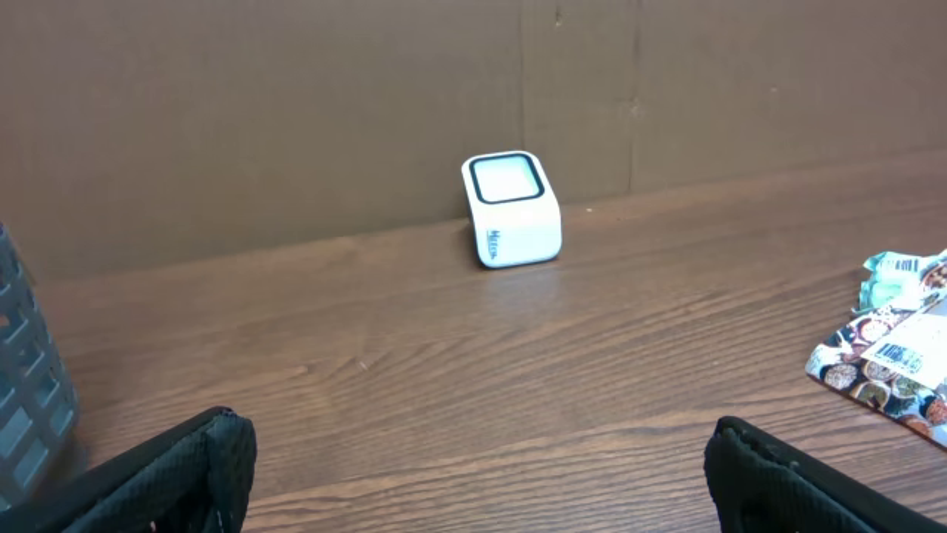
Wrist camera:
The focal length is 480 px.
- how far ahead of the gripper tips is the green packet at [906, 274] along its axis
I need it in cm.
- Close to 26.9 cm.
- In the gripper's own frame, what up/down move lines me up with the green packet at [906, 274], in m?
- Move 0.099 m down.
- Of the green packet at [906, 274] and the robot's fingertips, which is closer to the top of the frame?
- The green packet at [906, 274] is nearer the top of the frame than the robot's fingertips.
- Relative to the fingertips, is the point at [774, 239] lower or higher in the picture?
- The point at [774, 239] is higher in the picture.
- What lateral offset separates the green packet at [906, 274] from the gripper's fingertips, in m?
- From here, 0.344 m to the right.
